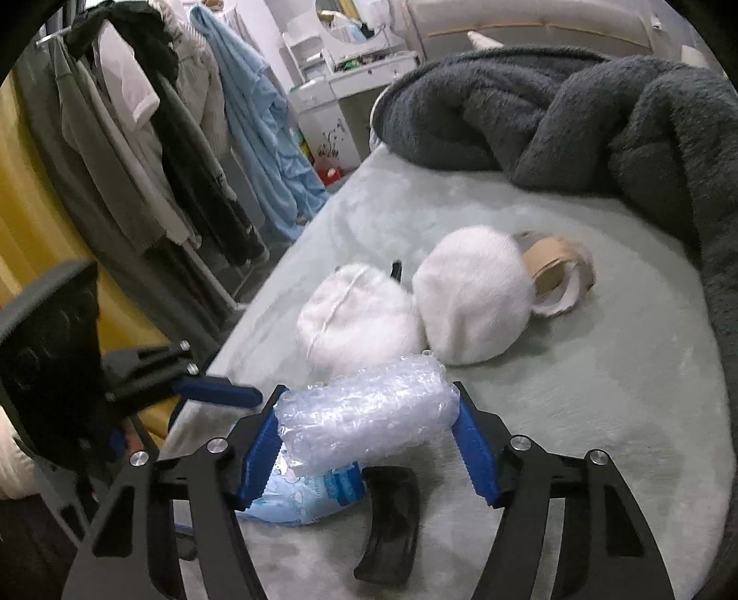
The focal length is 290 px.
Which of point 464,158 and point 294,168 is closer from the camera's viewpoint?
point 464,158

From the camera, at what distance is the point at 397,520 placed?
3.71 inches

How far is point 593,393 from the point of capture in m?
0.106

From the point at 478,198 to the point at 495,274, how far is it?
188 mm

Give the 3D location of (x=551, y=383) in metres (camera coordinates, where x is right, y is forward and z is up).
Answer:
(0.092, 0.120, -0.041)

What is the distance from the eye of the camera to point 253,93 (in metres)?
0.791

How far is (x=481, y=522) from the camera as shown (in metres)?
0.087

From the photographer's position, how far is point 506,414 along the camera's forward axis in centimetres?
11.9

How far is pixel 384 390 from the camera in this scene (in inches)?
3.81

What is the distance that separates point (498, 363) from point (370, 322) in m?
0.072

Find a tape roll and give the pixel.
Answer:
(552, 272)

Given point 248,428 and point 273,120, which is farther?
point 273,120

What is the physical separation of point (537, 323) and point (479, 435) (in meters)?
0.098

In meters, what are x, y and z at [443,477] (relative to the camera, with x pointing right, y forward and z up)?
(0.034, 0.109, -0.079)

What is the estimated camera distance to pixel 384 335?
14.5 cm

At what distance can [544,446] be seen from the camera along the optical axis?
0.101m

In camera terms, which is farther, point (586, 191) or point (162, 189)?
point (162, 189)

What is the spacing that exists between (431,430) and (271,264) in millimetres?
1261

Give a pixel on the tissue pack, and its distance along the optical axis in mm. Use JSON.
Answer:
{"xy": [304, 498], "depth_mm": 105}
